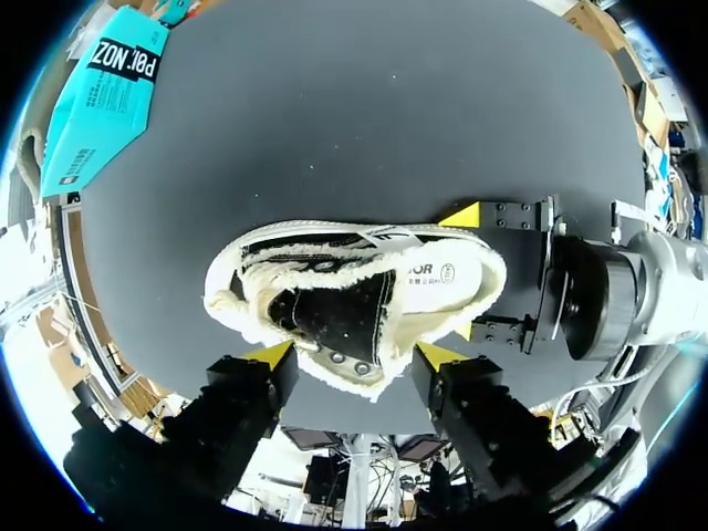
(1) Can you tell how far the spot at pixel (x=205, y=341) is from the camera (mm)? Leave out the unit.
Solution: 258
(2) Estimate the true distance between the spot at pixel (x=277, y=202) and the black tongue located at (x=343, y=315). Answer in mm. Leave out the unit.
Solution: 131
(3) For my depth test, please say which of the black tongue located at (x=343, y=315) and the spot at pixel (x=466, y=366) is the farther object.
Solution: black tongue located at (x=343, y=315)
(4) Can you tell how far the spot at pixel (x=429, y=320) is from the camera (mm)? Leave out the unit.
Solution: 177
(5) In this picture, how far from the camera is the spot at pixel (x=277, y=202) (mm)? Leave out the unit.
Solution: 205
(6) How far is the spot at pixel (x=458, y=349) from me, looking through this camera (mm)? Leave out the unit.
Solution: 227
